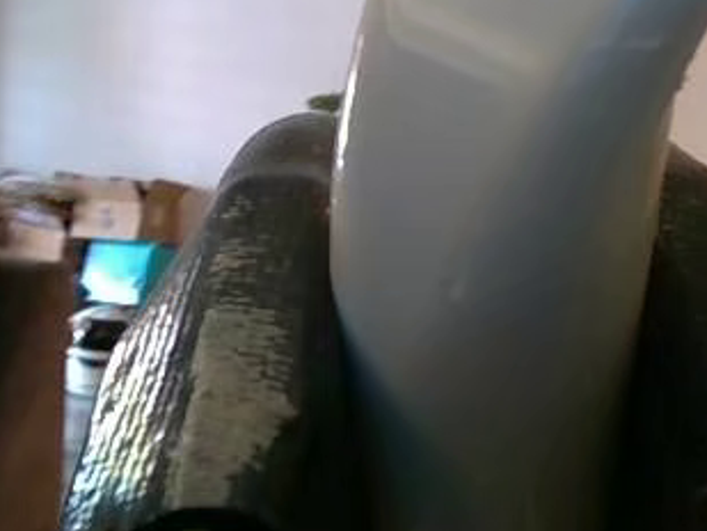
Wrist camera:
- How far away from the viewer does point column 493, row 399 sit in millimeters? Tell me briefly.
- Approximately 60 mm.
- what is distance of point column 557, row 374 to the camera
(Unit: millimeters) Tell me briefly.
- Estimated at 60 mm.
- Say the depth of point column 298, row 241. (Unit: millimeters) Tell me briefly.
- About 64 mm.
